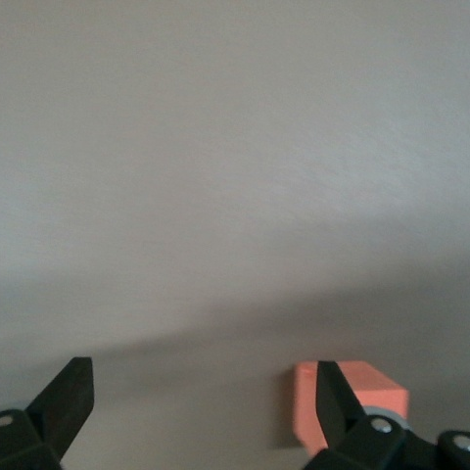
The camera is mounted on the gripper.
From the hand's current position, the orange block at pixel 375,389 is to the right.
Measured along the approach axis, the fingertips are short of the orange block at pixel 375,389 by 88 mm.
